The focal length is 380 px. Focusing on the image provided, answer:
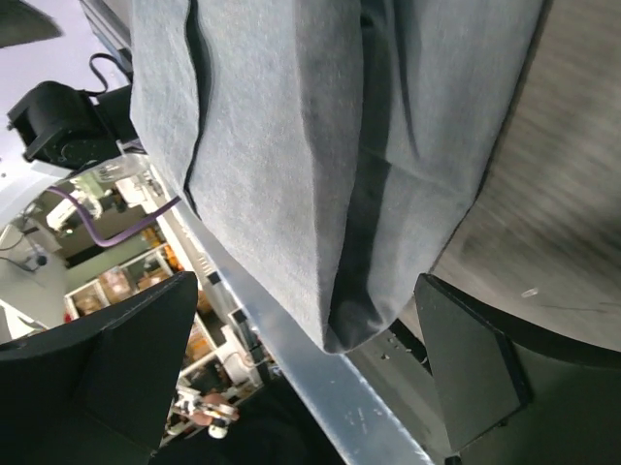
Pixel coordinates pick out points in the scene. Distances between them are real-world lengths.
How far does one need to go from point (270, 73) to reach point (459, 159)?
0.234 ft

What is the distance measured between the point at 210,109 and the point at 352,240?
0.308ft

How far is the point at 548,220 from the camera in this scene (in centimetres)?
11.3

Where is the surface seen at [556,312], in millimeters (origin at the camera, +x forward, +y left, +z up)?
(128, -83, -27)

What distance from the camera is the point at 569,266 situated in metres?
0.115

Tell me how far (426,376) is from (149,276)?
4023 mm

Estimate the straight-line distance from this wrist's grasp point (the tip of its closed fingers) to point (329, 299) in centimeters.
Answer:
2.4

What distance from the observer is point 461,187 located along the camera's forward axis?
131mm

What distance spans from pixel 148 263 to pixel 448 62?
166.52 inches

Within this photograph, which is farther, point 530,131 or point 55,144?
point 55,144

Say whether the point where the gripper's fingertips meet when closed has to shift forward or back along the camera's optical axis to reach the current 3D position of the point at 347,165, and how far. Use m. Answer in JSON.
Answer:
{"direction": "back", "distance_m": 0.023}

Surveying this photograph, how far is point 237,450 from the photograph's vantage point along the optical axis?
85.2cm

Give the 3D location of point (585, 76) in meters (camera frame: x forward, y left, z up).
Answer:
(0.087, -0.063, 0.036)

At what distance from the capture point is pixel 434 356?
12.6 centimetres

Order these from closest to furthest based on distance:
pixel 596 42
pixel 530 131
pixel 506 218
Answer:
pixel 596 42
pixel 530 131
pixel 506 218

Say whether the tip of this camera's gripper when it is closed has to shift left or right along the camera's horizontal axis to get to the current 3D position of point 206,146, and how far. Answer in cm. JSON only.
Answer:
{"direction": "left", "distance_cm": 5.0}

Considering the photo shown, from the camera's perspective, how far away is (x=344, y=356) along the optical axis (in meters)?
0.357

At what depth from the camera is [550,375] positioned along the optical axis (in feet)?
0.214

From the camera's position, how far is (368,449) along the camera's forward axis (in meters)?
0.474

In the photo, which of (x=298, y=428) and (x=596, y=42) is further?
(x=298, y=428)

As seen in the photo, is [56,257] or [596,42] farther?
[56,257]

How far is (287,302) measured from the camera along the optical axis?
0.187m

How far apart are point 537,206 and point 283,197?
87mm

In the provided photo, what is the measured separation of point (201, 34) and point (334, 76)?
8.4cm

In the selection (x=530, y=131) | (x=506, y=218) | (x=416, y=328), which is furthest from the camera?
(x=416, y=328)

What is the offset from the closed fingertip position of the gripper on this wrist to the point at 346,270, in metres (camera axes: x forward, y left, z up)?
(0.059, -0.022, -0.003)

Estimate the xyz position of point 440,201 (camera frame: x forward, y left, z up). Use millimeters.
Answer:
(142, -48, 12)
